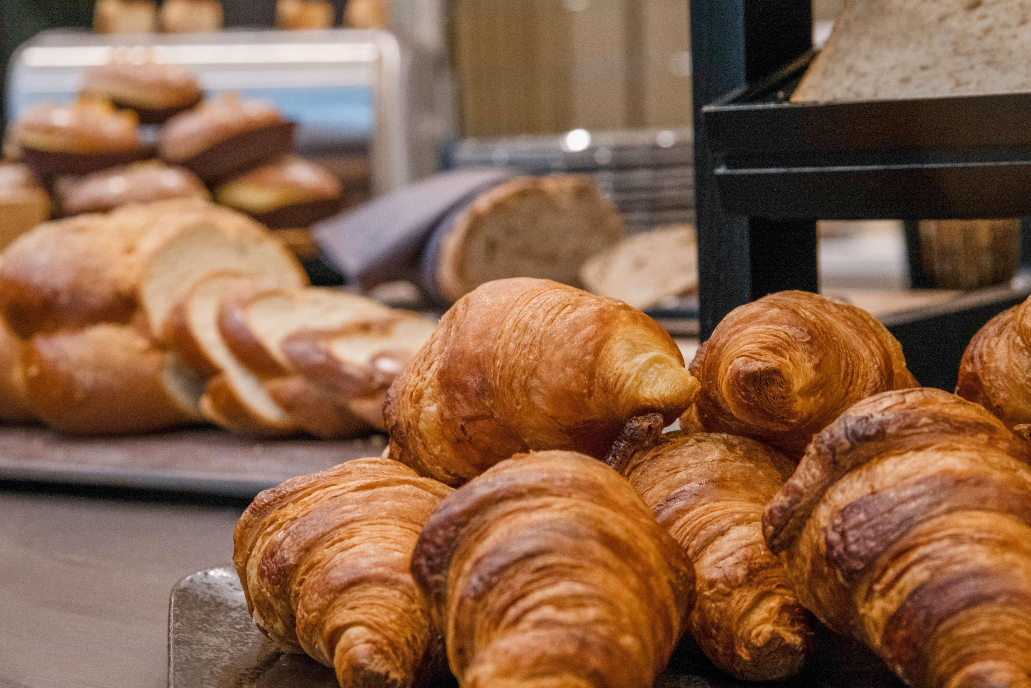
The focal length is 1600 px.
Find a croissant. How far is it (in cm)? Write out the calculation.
Location: (529, 377)
Opposite edges: (384, 412), (674, 347)
Apparent size = √((674 - 384)² + (412 - 347)²) = 297 px
True size ≈ 11.7 cm
Depth = focal length × true size / apparent size = 1600 × 11.7 / 297 = 63.0 cm
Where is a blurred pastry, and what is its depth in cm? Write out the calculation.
Location: (128, 187)
Opposite edges: (58, 195), (200, 181)
Apparent size = √((200 - 58)² + (195 - 181)²) = 143 px
True size ≈ 10.6 cm
Depth = focal length × true size / apparent size = 1600 × 10.6 / 143 = 118.6 cm
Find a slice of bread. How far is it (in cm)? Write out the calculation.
Location: (526, 233)
Opposite edges: (437, 264), (612, 206)
Apparent size = √((612 - 437)² + (264 - 206)²) = 184 px
True size ≈ 13.6 cm
Depth = focal length × true size / apparent size = 1600 × 13.6 / 184 = 118.3 cm
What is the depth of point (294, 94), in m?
1.315
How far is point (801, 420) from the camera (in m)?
0.618
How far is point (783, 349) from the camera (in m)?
0.615
